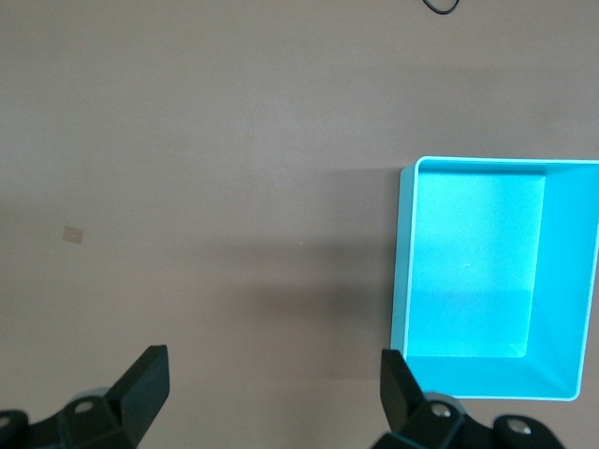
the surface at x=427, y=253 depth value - 0.56 m
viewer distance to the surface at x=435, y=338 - 0.58 m
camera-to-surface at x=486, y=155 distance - 0.55 m
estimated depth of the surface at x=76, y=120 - 0.54 m
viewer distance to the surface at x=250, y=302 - 0.57 m
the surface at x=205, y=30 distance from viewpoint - 0.52 m
